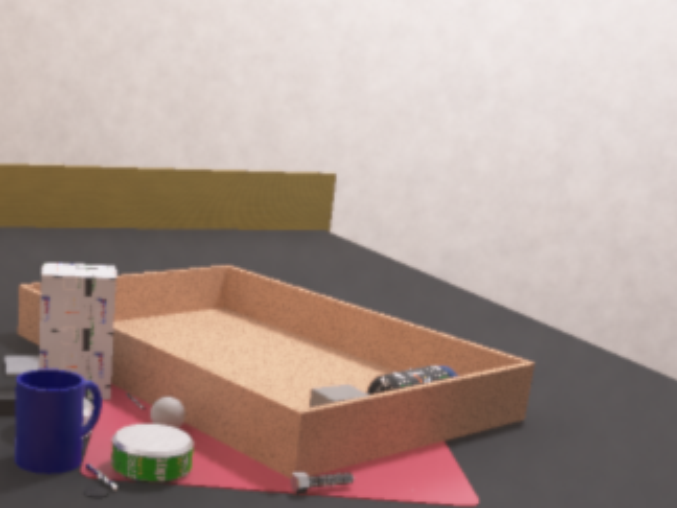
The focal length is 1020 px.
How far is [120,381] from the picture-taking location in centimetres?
127.0

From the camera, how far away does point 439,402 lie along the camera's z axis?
1.202 meters

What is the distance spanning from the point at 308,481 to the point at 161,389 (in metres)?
0.270

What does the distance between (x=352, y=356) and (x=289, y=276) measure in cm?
55.5

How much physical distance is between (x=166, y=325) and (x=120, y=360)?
1.042 feet

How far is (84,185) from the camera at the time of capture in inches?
92.75

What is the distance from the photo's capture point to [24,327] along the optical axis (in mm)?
1442

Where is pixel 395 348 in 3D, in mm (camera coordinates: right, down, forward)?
(80, 135, 1471)

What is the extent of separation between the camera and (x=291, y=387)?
134.5 cm

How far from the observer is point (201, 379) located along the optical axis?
115.0 cm

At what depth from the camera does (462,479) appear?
1112 mm

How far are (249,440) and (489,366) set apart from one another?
39.5 centimetres

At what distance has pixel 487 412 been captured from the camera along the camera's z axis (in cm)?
127.6

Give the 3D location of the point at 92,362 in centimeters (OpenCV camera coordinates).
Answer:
(-29.7, 13.1, 120.9)

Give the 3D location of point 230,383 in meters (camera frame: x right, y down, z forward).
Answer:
(-0.117, 0.143, 1.114)

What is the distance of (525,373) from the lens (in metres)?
1.314
